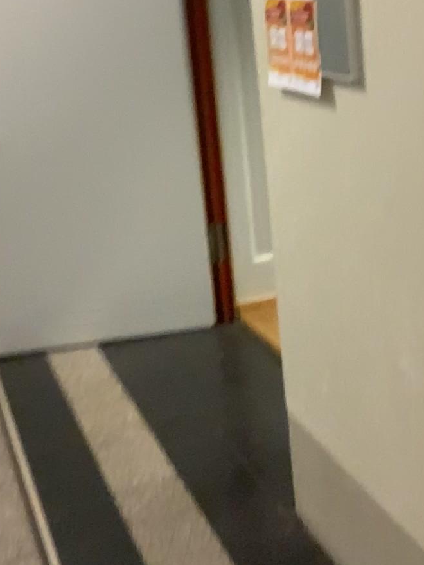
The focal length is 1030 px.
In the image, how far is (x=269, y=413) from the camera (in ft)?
11.1

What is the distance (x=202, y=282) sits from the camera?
13.9 ft

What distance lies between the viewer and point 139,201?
4.08 metres

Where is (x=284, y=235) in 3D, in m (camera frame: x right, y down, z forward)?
(0.18, -0.12, 2.64)

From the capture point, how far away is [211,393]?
3612 millimetres

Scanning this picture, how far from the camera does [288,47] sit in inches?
91.5

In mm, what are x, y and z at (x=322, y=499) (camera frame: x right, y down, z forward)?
(273, 530, 2618)

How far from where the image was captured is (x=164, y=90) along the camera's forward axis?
3956mm

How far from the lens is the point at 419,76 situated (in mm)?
1789

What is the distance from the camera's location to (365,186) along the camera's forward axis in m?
2.10

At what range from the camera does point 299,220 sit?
2526 mm
